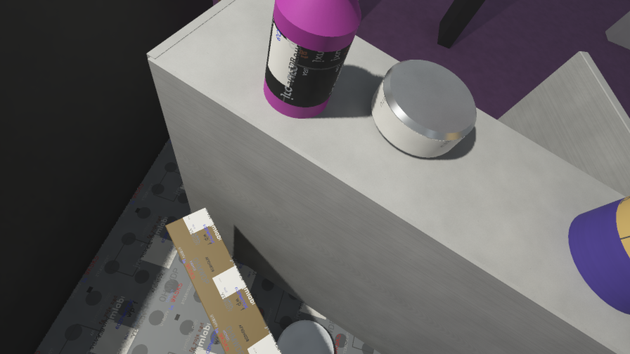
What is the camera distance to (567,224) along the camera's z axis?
0.933 ft

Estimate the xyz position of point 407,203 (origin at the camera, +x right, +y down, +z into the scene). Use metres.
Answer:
(0.073, 0.021, 0.256)

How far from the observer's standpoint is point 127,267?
0.61 meters

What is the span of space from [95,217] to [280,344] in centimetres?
40.2

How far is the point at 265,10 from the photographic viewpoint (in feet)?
1.05

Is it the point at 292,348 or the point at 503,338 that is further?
the point at 292,348

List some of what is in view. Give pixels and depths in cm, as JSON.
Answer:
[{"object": "can", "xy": [423, 108], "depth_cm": 25.8}]

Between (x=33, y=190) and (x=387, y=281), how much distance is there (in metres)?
0.45

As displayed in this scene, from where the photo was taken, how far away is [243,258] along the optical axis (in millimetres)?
626

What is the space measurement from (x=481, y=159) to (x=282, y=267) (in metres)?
0.35

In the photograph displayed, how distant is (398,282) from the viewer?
0.34 metres

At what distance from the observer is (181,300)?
1.998 feet

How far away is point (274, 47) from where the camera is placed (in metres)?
0.22

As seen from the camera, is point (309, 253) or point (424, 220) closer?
point (424, 220)

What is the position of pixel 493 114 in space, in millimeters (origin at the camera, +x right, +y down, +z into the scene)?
(1107, -389, 2009)

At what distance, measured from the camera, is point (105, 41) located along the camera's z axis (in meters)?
0.44

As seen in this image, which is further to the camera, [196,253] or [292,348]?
[292,348]

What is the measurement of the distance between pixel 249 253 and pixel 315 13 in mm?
464
